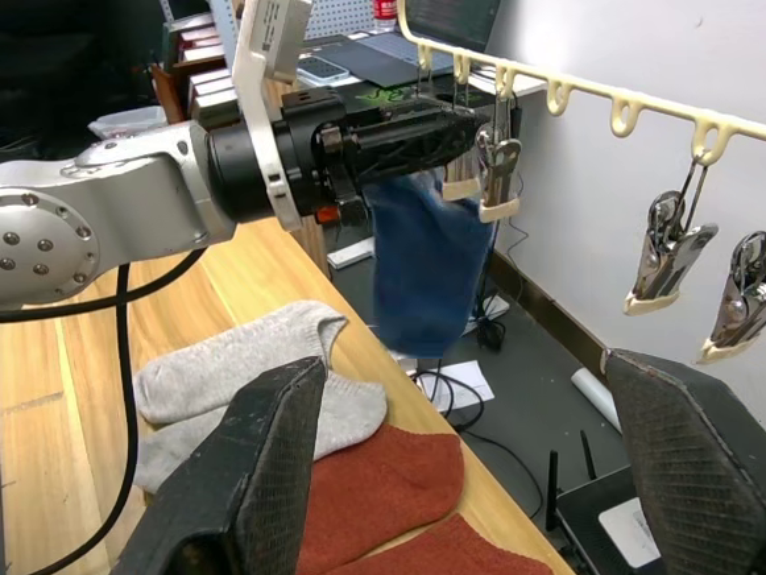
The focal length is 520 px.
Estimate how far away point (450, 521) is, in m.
0.326
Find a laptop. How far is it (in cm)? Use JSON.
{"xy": [455, 25], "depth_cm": 110.3}
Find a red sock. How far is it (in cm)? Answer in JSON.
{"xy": [393, 482], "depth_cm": 34.8}
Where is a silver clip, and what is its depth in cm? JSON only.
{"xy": [754, 300], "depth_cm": 15.9}
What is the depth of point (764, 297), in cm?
15.6
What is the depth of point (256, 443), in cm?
7.0
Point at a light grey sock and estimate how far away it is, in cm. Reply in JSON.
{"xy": [198, 379], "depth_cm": 40.7}
